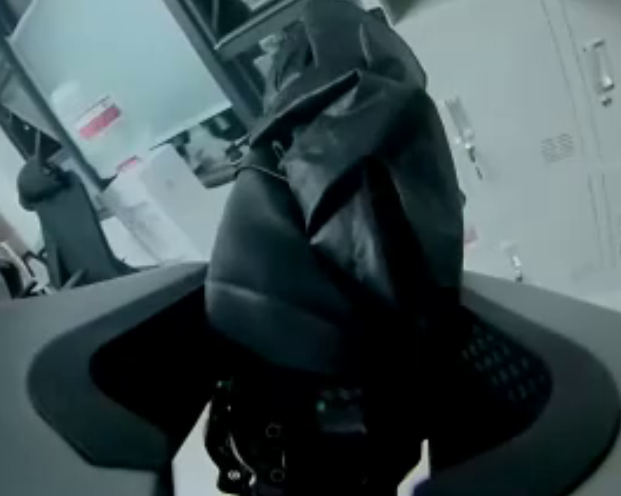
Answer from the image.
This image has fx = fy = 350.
Operator: Between the point at [168, 74] and the lockers @ [608, 97], how far is it? Tell me briefly.
Robot: About 1.851 meters.
Operator: Between the point at [499, 135] and the point at [172, 177], how far is it? Tell me briefly.
Robot: About 1.294 meters.
Operator: Between the point at [466, 71] and the point at [473, 3], how far is it? Tell me briefly.
Robot: About 0.129 meters.
Operator: Between the point at [346, 224] and the point at [551, 88], how far is it? Tell me briefly.
Robot: About 0.670 meters.
Operator: From the camera, how far is the point at [172, 177]? Tell me briefly.
Robot: It's about 1.484 meters away.
